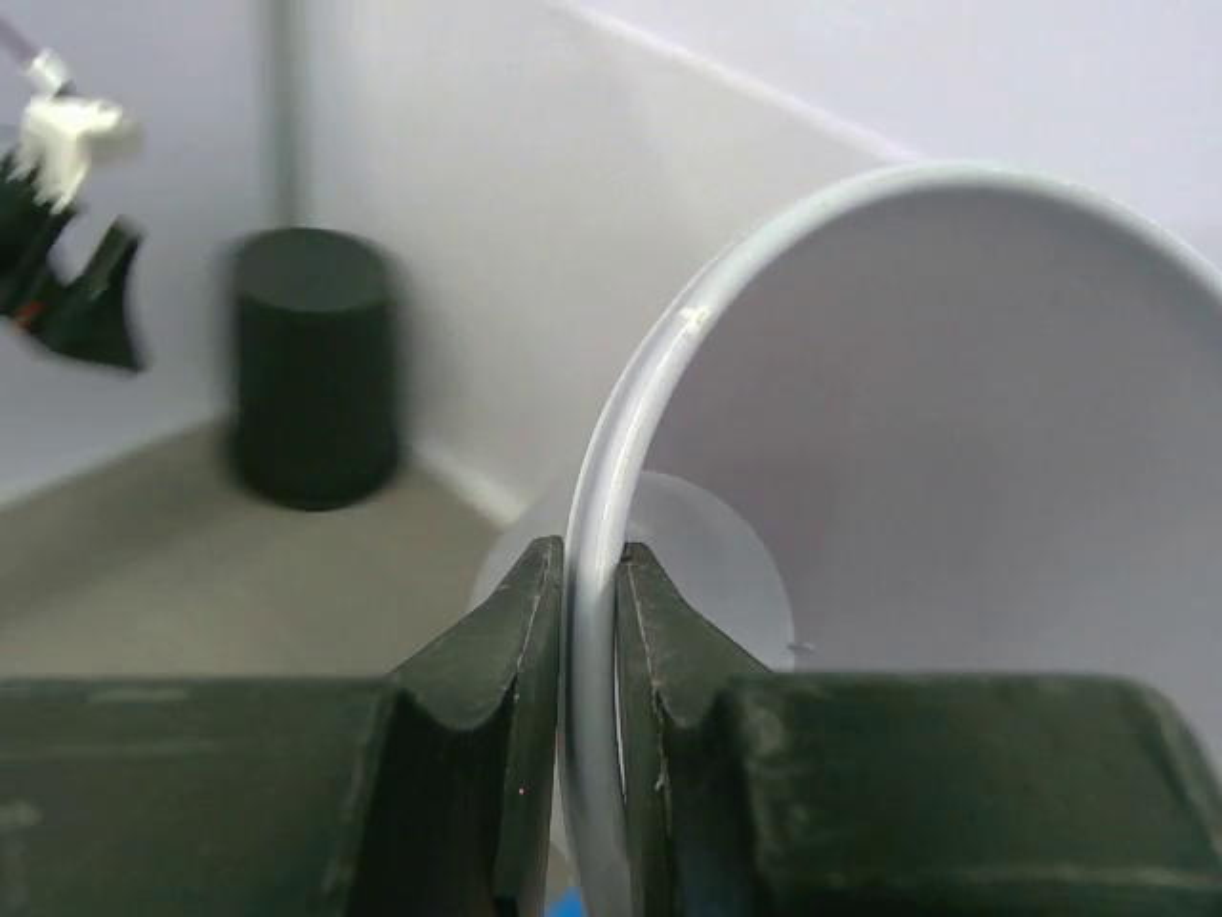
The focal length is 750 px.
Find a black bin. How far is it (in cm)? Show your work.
Pixel: (316, 430)
Edge pixels: (315, 230), (315, 509)
Apparent span = 509 - 230 = 279 px
Actual span ≈ 33.5 cm
Depth = focal length · actual span / apparent span = 750 · 33.5 / 279 = 90.1 cm
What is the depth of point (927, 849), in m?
0.030
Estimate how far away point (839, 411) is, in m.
0.241
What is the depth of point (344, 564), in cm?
87.2
